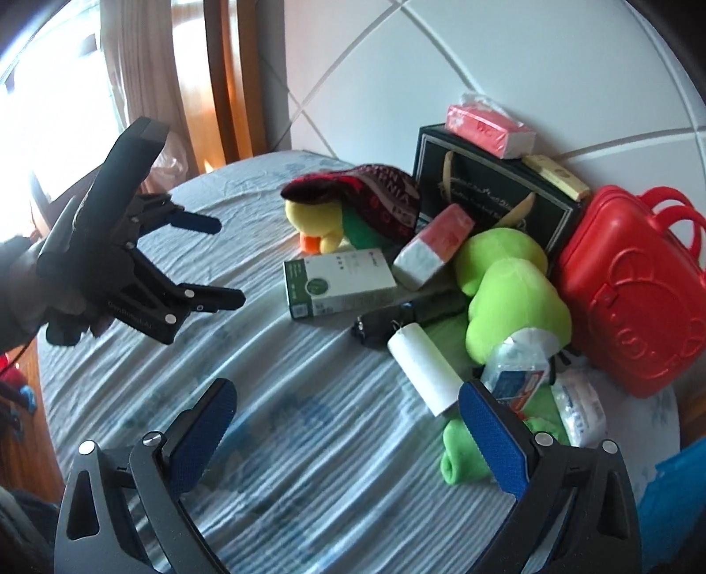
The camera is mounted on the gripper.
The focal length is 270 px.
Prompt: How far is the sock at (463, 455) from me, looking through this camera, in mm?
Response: 226 millimeters

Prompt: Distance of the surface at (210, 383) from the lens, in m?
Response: 0.288 meters

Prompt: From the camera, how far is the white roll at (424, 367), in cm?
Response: 27.1 centimeters

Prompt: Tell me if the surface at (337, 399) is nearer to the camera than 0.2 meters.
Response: no

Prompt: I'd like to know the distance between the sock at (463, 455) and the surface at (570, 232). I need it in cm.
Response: 32.8 centimeters

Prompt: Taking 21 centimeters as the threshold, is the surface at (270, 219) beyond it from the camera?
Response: yes

